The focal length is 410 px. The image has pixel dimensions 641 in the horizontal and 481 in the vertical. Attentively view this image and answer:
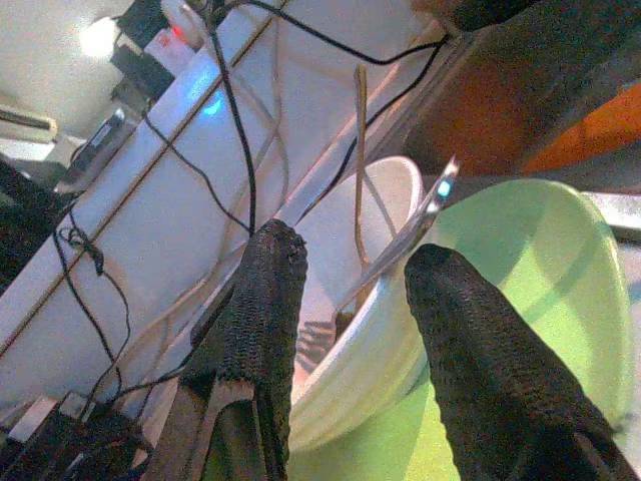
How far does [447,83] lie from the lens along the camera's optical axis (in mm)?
495

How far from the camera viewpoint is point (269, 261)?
0.084 meters

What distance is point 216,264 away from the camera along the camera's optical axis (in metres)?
0.555

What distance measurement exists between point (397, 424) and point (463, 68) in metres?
0.463

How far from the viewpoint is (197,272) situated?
55.6 cm

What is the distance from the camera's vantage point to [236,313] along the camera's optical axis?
0.070 metres

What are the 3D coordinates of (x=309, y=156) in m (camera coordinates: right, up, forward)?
(-0.019, 0.117, 0.562)

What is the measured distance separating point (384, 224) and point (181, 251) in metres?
0.403

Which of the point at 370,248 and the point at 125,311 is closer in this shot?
the point at 370,248

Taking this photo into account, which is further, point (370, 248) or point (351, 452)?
point (370, 248)

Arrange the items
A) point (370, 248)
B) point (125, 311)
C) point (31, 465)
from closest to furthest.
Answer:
1. point (370, 248)
2. point (31, 465)
3. point (125, 311)

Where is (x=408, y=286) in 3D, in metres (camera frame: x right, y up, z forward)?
(0.021, -0.011, 0.101)

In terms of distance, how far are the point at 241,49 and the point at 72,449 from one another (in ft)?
1.692

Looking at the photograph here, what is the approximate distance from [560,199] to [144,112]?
1.567 ft

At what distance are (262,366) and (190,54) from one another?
1.876ft

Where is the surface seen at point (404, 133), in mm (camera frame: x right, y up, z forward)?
(95, 128, 480)

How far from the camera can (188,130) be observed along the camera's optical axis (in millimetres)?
514

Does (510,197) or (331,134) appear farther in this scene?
(331,134)

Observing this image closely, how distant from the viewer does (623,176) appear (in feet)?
0.527

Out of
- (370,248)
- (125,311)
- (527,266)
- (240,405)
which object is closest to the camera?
(240,405)

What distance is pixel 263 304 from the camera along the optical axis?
0.071 metres

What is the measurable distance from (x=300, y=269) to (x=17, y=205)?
1.943 ft

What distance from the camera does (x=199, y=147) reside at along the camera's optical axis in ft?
1.710
